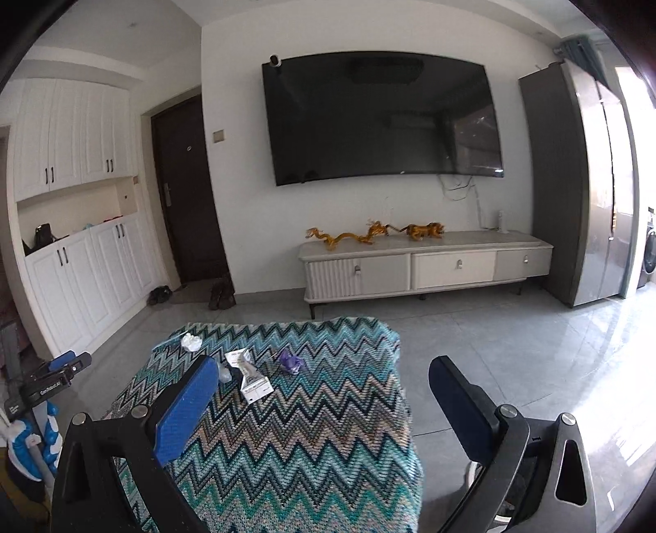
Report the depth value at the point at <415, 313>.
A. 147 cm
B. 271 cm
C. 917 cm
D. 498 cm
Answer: A.
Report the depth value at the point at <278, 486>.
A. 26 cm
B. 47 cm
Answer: A.
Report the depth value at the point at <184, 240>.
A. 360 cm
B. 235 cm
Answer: B.
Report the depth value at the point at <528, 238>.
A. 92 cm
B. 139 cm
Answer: B.
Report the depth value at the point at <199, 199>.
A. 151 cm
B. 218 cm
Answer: B.
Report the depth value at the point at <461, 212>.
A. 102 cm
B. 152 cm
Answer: B.
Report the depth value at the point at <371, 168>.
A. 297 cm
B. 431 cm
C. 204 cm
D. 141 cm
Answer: D.
